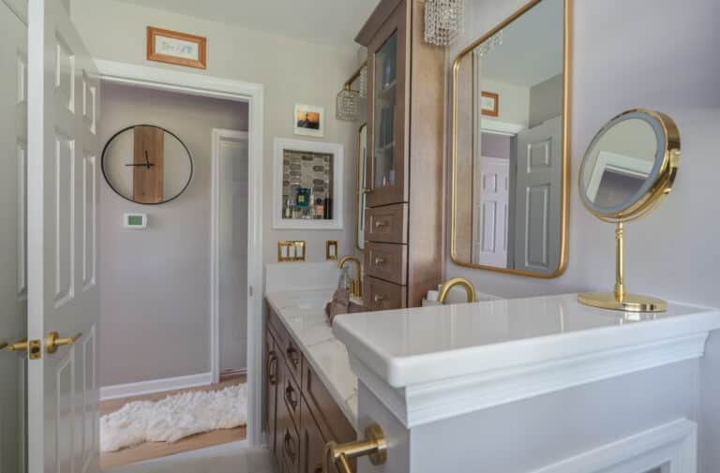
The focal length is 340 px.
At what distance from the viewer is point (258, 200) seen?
6.75 ft

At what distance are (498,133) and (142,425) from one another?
2.65 metres

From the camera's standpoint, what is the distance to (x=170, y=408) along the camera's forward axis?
243cm

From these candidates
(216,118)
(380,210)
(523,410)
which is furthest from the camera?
(216,118)

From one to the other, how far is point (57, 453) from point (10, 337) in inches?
16.4

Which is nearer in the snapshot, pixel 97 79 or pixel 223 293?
pixel 97 79

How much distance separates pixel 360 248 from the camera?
2178mm

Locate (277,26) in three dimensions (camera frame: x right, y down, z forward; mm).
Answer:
(-486, -1231, 2014)

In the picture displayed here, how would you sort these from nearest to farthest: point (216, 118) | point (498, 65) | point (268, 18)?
point (498, 65), point (268, 18), point (216, 118)

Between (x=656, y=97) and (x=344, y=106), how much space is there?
5.74 ft

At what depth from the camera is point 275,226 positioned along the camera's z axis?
2.10 m

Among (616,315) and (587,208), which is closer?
(616,315)

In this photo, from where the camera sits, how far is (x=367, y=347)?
43 centimetres

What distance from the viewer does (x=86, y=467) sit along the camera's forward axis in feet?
4.84

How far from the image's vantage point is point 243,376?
9.80 feet

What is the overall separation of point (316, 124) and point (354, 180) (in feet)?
1.41

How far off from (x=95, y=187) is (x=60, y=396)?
0.88 meters

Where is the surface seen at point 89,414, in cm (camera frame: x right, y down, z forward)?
(-120, 79, 152)

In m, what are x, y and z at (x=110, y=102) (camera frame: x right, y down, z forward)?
(-1.83, -0.98, 2.52)

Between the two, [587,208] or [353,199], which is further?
[353,199]

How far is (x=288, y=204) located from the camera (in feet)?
7.01

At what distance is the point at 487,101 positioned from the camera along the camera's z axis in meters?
1.15

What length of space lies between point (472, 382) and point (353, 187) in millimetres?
1920
